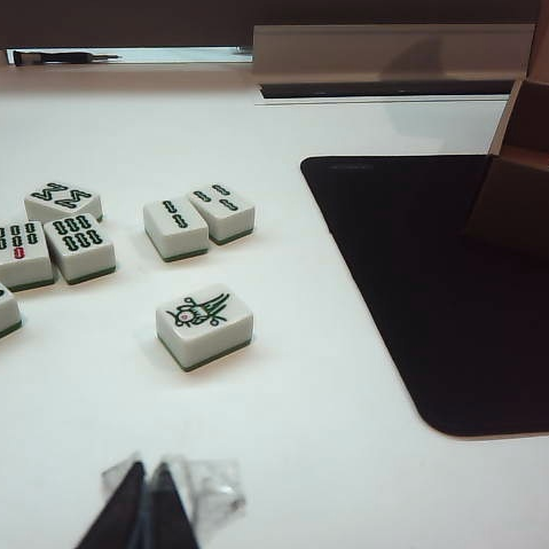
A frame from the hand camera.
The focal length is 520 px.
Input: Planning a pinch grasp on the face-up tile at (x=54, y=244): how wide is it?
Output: 3.5 centimetres
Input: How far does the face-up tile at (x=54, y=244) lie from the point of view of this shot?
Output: 32.0 centimetres
